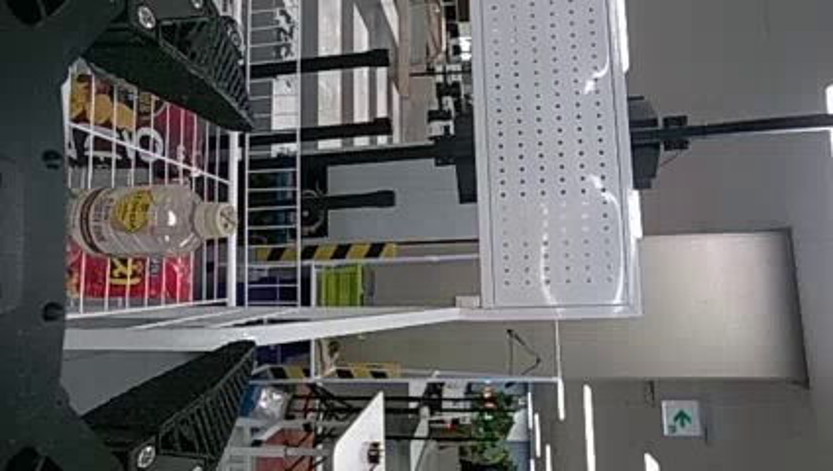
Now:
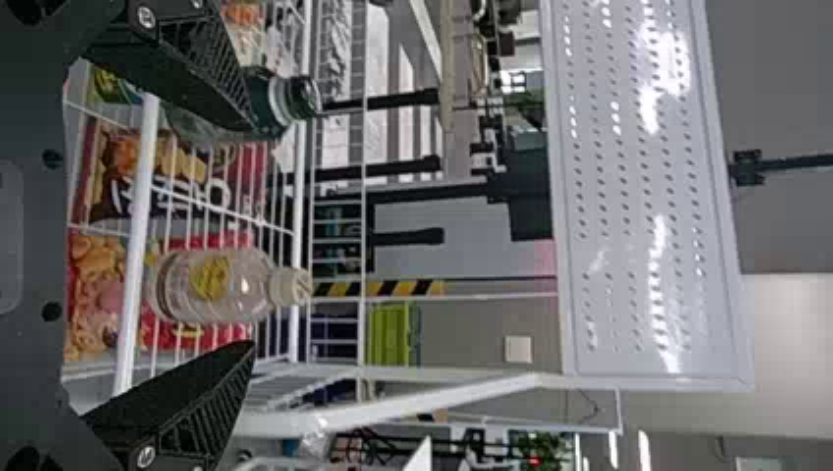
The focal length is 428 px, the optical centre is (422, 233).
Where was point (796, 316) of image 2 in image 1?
[715, 272]
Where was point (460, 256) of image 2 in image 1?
[411, 218]
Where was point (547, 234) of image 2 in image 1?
hidden
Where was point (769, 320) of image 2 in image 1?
[692, 276]
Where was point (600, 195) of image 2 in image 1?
[518, 145]
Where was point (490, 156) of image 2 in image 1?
[447, 124]
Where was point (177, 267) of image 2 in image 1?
[101, 202]
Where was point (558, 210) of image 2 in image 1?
[481, 161]
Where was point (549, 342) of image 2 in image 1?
hidden
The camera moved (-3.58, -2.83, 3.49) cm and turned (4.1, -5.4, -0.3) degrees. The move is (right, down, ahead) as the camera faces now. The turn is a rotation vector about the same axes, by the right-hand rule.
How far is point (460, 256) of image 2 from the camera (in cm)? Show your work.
Same point in image 1: (411, 218)
Lens distortion: small
With the camera's turn undone = (411, 218) rotated by (-4.1, 5.4, 0.3) degrees = (451, 249)
Shift in x = 451 - 460 = -9 px, too small to triangulate
Depth ≈ 223.9 cm
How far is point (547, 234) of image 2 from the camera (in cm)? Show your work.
Same point in image 1: hidden, so can't triangulate
Depth ≈ 153.0 cm
